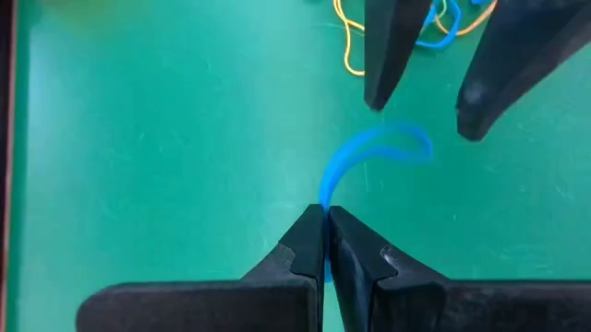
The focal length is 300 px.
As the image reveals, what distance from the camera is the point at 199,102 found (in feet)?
0.89

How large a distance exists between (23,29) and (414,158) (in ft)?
1.40

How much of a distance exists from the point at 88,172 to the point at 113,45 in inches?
5.12

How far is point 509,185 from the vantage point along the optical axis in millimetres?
213

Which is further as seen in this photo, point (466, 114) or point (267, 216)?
point (267, 216)

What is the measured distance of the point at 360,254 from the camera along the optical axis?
6.9cm

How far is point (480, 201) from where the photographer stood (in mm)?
215

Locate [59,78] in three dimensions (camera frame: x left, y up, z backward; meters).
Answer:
(0.247, 0.093, -0.306)

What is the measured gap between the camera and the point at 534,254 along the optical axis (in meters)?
0.20

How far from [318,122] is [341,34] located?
7.9 cm

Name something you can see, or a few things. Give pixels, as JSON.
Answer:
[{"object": "blue rubber band", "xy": [370, 151]}]

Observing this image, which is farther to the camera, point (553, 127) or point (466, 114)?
point (553, 127)

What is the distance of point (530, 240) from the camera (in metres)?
0.21

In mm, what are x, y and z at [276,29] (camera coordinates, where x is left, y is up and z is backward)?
(19, 124, -267)

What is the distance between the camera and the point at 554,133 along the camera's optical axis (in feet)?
0.70

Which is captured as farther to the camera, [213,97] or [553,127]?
[213,97]

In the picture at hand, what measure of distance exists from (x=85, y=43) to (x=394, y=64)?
0.34m

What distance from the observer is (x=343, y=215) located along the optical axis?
96 millimetres
